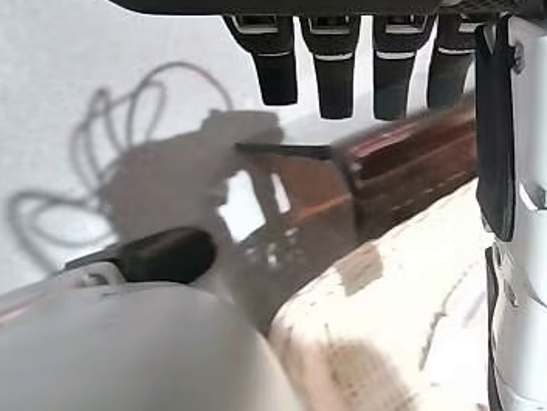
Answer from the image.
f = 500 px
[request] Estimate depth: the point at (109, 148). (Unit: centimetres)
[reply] 60.0 centimeters
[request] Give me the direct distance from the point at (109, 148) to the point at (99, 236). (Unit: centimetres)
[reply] 9.7 centimeters
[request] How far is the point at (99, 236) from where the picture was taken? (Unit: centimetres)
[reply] 60.3 centimeters
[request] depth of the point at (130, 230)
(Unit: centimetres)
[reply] 60.7 centimeters
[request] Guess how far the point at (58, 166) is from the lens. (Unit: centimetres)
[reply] 59.4 centimeters
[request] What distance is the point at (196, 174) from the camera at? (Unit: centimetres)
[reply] 61.4 centimeters
